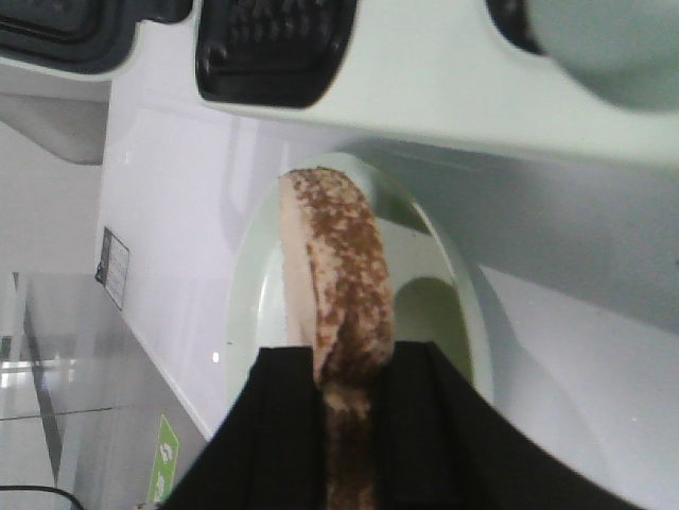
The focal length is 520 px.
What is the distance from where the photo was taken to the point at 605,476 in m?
0.148

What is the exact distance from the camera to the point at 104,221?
70.3 centimetres

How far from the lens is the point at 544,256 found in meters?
0.166

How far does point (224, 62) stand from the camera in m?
0.232

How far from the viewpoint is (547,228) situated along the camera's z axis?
0.166 m

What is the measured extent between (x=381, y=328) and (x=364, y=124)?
0.248 ft

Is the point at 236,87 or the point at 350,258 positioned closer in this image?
the point at 350,258

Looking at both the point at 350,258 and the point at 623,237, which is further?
the point at 623,237

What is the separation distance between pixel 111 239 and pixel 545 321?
2.075 feet

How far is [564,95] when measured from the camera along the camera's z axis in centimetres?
9.9

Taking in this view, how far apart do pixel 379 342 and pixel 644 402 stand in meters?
0.092

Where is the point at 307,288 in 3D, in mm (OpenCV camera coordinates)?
(-6, 9, 102)

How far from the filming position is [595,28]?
0.304ft

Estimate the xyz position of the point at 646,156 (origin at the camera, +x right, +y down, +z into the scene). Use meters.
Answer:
(0.052, -0.015, 0.089)

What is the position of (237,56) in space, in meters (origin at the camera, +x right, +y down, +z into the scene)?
(-0.042, -0.079, 0.222)

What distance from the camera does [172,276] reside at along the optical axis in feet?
1.520

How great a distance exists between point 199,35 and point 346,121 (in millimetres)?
137

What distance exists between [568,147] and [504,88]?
2.0 centimetres

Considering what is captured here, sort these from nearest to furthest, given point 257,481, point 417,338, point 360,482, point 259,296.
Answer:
point 257,481
point 360,482
point 417,338
point 259,296

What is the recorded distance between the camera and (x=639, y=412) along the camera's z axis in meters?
0.142

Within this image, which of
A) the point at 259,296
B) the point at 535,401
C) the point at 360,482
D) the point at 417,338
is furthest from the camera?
the point at 259,296

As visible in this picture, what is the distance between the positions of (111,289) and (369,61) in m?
0.610

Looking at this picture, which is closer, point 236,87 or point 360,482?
point 360,482
